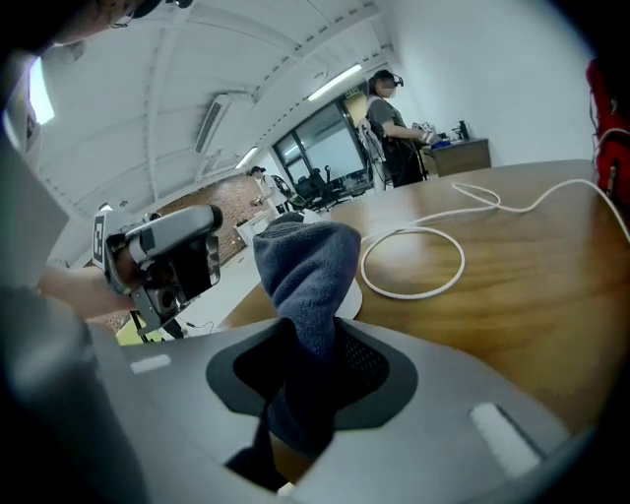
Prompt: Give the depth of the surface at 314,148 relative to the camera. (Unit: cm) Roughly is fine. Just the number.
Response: 392

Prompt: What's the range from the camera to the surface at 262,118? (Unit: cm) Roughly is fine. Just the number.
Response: 276

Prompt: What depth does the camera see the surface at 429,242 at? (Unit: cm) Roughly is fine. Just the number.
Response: 17

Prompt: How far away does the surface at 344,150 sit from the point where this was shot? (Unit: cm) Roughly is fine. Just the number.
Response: 358

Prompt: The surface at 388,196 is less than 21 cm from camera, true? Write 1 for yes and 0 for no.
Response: 0

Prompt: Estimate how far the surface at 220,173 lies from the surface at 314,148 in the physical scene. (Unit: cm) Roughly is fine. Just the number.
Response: 326

